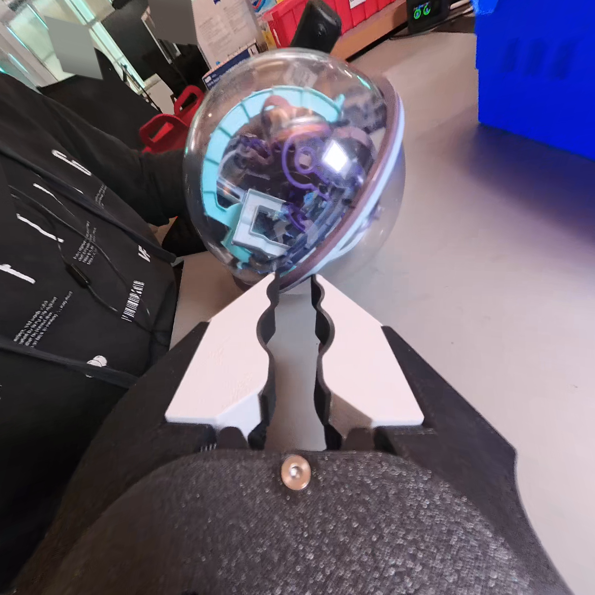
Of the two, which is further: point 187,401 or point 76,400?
point 76,400

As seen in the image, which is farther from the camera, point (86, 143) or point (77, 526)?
point (86, 143)

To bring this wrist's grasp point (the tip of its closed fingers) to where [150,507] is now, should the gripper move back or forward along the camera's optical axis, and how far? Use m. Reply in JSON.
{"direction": "back", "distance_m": 0.108}

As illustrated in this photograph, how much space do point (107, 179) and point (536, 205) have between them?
1.618 feet

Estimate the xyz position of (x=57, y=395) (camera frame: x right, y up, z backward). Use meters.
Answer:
(-0.189, -0.077, -0.196)

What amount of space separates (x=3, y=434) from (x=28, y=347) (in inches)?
2.30

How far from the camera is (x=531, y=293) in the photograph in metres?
0.158

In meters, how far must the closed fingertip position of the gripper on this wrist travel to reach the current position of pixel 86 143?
0.384

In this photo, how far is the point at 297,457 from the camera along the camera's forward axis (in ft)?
0.172

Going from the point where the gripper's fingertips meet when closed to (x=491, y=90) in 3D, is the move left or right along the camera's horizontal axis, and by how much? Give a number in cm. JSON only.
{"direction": "right", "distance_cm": 18.6}

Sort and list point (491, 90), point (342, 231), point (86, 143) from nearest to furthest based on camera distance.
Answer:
point (342, 231), point (491, 90), point (86, 143)

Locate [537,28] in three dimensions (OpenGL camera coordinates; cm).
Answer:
(17.2, 19.3, -17.9)

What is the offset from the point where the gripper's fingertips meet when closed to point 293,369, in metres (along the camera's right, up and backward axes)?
(-0.003, -0.071, -0.044)

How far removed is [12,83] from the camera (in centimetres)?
28.5

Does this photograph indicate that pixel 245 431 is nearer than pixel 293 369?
Yes

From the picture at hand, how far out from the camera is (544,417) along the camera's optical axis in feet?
0.407

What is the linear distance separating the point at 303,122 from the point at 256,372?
12.8 cm

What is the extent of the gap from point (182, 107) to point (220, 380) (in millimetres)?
1625

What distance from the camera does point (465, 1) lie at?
47.8 centimetres

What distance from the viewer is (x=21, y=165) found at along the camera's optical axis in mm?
241

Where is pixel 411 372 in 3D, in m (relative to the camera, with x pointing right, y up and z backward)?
(0.034, -0.023, -0.075)

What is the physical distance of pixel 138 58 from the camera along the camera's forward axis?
16.215 feet

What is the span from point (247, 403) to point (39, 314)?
0.237m

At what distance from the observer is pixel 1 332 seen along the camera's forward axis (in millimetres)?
182

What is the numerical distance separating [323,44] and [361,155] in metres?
0.274

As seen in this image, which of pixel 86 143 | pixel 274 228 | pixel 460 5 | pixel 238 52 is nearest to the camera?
pixel 274 228

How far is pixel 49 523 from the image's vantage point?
19.9 centimetres
